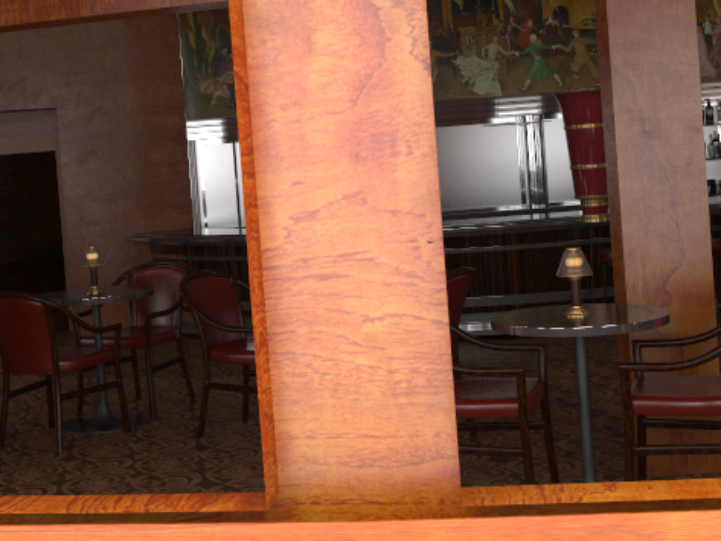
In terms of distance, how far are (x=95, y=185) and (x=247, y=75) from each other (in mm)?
11391

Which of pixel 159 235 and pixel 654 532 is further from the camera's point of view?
pixel 159 235

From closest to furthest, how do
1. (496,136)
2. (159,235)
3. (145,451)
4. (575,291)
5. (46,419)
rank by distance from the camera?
(575,291)
(145,451)
(46,419)
(159,235)
(496,136)

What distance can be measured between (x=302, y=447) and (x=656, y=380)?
2.40 meters

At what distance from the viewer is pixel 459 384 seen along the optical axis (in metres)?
5.40

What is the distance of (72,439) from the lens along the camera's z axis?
6.94m

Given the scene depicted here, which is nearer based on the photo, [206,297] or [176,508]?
[176,508]

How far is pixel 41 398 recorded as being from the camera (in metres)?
8.21

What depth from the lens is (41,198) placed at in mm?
27420

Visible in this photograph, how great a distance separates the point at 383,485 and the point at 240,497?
0.33 m

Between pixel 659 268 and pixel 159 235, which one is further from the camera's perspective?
pixel 159 235

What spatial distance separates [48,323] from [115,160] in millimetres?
7839

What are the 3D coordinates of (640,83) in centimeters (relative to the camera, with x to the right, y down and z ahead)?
(110, -75, 549)

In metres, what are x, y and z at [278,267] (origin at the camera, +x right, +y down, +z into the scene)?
(-0.19, -0.01, 3.14)

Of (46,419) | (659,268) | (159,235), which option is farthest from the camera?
(159,235)

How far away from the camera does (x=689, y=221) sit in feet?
18.2

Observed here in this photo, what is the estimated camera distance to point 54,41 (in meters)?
14.0

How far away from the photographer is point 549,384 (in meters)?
7.73

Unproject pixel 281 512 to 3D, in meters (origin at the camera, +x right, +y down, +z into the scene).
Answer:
(-0.19, 0.56, 3.19)

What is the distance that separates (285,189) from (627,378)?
2161 mm

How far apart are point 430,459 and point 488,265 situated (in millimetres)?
9156

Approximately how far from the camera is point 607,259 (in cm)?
1180

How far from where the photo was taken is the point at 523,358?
11114 millimetres
